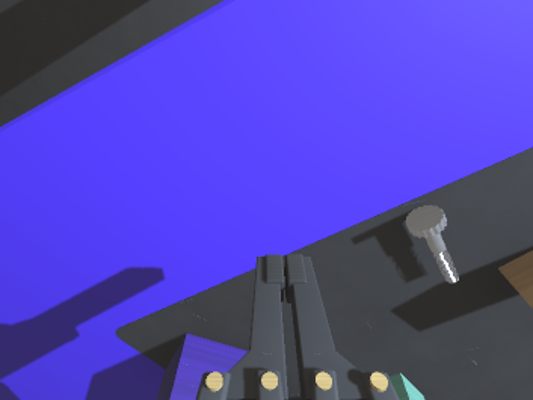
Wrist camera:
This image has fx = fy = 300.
Q1. How far is the fingertip position from the bolt (mm)? Leave out the unit.
A1. 84

Q2. What forward distance along the tool axis separates the fingertips from the box at column 186, row 387 (mm)? Leave out the unit.
A2. 12

Q3. fingertips to pixel column 252, row 38 under 200 millimeters? Return a boolean.
A3. true

Q4. How far to the left or right of where the gripper is pointing is the box at column 186, row 387 (mm)? Leave out the unit. Use signs: + is right.
A4. -62

